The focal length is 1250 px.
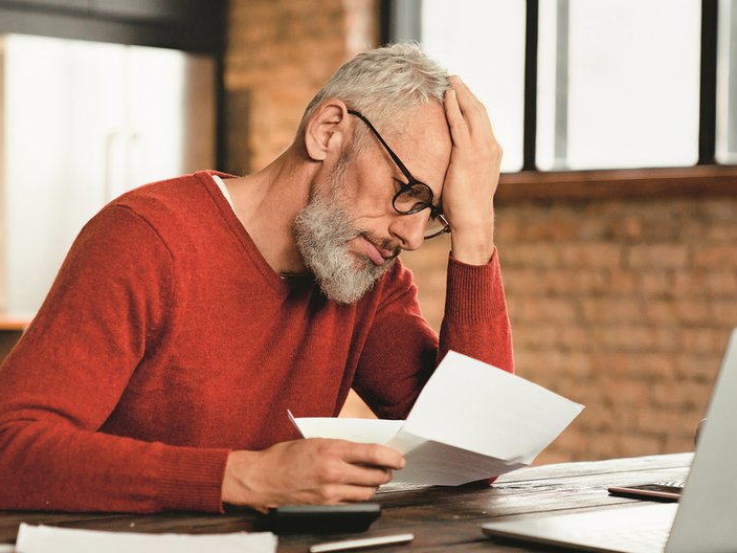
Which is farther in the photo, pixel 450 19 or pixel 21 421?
pixel 450 19

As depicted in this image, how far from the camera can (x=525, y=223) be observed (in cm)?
451

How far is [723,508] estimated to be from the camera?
3.80ft

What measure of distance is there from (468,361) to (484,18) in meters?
3.57

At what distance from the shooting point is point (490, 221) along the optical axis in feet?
6.27

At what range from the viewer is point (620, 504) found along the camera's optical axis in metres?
1.56

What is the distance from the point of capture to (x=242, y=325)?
1741mm

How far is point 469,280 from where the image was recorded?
191 cm

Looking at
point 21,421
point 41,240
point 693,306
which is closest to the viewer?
point 21,421

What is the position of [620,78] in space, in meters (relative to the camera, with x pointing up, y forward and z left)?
(0.68, 4.27, -0.87)

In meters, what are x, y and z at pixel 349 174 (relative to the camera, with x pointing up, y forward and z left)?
(0.15, 1.78, 0.03)

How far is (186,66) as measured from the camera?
5.32 m

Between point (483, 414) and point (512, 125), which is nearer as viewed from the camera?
point (483, 414)

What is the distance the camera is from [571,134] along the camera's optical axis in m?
4.44

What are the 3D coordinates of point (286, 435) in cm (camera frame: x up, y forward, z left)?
(-23, 183, 12)

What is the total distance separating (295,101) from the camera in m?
5.25

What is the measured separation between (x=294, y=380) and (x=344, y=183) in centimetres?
30

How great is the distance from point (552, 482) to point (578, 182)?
2.62 metres

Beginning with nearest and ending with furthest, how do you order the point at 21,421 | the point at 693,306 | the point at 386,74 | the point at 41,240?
the point at 21,421 < the point at 386,74 < the point at 693,306 < the point at 41,240

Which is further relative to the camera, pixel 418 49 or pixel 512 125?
pixel 512 125

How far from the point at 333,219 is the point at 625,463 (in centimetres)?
62

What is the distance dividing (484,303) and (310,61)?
346cm

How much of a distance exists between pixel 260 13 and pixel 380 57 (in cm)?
376
